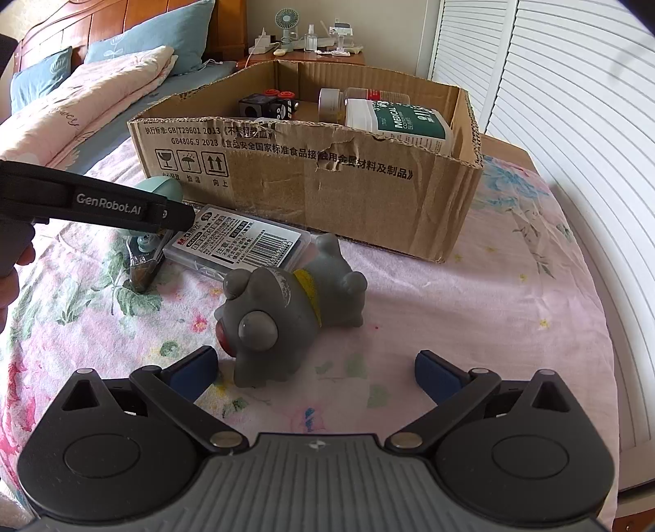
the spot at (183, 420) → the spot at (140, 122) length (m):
0.217
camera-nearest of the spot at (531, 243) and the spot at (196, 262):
spot at (196, 262)
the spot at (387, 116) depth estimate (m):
0.209
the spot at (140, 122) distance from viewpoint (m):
0.178
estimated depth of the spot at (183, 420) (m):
0.061
